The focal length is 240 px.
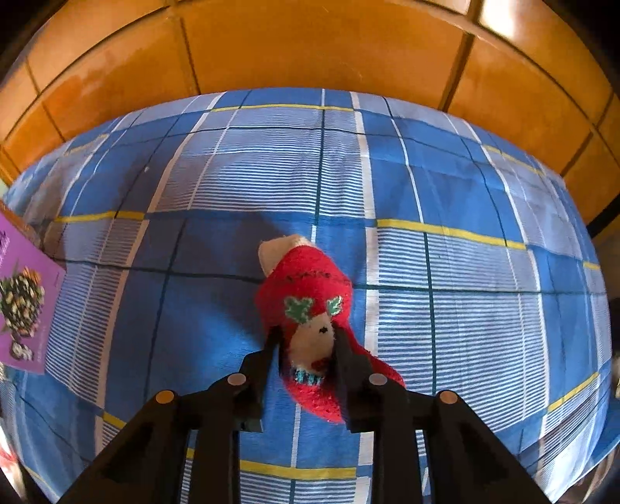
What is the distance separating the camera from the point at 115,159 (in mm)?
193

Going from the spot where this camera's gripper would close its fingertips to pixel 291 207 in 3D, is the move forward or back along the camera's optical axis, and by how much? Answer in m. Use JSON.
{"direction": "forward", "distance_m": 0.033}

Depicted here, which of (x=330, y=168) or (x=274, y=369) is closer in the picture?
(x=274, y=369)

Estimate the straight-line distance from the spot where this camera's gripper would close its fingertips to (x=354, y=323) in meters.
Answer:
0.028

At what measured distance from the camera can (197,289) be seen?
138 mm

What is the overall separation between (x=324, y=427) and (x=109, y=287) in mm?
176

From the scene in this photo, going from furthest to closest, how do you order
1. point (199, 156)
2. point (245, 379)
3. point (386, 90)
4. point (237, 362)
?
1. point (386, 90)
2. point (199, 156)
3. point (237, 362)
4. point (245, 379)

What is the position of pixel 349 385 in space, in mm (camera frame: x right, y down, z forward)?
(16, 40, 76)

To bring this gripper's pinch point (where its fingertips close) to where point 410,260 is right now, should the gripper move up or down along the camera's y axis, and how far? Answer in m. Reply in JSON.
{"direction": "up", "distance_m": 0.043}

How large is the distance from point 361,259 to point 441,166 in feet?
0.460

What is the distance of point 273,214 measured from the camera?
0.160 m

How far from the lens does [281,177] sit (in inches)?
6.85

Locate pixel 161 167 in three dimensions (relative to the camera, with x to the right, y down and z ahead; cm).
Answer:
(-13.7, -9.9, 18.2)

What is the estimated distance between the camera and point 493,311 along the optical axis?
13.3 centimetres

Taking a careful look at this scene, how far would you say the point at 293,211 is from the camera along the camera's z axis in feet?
0.529

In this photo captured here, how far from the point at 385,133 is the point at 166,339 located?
25.8cm

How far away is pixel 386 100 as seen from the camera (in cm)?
23.7

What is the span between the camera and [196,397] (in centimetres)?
6.8

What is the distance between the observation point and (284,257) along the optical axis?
0.120 m

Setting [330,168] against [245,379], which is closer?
[245,379]

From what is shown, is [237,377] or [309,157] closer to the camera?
[237,377]

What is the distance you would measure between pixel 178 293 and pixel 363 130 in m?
0.218

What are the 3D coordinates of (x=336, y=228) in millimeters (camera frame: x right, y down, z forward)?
(21, -28, 156)

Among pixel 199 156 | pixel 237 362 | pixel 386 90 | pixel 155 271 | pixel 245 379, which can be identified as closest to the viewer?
pixel 245 379

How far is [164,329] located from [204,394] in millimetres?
78

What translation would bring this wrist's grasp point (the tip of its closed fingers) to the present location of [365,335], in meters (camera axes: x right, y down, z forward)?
(0.034, 0.000, 0.000)

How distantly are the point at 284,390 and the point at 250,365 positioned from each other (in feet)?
0.135
